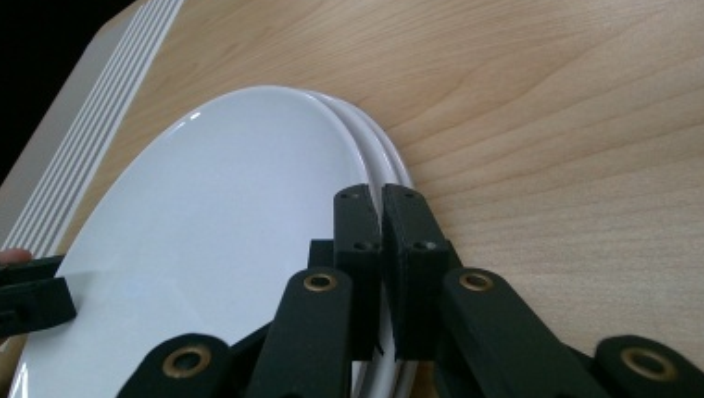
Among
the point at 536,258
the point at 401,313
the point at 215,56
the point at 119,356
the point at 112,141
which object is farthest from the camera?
the point at 112,141

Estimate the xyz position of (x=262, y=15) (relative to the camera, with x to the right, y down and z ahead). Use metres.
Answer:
(-0.068, -0.139, 0.300)

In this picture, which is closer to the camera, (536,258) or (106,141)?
(536,258)

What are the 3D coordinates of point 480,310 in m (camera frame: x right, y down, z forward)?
(0.020, 0.017, 0.063)

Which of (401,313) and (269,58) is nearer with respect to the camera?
(401,313)

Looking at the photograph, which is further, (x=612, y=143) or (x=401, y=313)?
(x=612, y=143)

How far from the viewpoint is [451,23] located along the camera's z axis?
0.594 feet

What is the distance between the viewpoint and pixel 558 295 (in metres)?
0.109

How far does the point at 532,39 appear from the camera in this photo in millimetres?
152

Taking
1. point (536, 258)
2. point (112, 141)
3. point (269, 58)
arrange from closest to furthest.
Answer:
point (536, 258) → point (269, 58) → point (112, 141)

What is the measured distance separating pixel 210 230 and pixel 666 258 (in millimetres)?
169

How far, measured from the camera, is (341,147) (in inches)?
5.38

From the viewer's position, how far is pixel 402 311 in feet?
0.254

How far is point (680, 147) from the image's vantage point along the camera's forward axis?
0.109 meters

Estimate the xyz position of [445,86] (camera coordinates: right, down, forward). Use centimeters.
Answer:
(3.8, -4.7, 16.6)

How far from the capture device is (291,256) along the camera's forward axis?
153mm

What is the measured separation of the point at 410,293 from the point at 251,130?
13.2 centimetres

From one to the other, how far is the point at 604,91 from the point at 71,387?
24.4 cm

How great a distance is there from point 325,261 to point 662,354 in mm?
56

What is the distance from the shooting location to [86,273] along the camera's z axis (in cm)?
21.2

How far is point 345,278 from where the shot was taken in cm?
7.1

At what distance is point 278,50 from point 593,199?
20.9 centimetres

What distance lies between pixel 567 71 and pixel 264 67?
0.607ft
